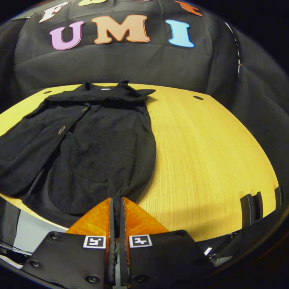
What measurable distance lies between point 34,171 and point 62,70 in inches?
34.62

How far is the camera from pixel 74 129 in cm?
23.4

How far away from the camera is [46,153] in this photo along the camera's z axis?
168 mm

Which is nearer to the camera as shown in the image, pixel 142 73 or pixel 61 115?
pixel 61 115

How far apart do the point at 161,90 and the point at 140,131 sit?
0.449 meters

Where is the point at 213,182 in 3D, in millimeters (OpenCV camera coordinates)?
(113, 62, 181)

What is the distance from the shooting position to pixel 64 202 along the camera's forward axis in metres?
0.118

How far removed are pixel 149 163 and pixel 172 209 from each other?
7.8cm

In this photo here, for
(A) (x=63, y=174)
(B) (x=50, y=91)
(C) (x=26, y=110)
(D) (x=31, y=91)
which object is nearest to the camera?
(A) (x=63, y=174)

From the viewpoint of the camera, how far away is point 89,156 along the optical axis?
0.598ft

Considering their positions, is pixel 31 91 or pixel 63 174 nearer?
pixel 63 174

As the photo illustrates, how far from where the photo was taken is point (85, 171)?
16.1 centimetres

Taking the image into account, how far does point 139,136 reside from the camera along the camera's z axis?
0.239m

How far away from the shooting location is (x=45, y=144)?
0.605 ft

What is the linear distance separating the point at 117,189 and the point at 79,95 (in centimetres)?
34.0

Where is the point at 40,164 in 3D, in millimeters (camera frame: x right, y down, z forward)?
(-151, 30, 149)

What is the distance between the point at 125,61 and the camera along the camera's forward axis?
65.8cm
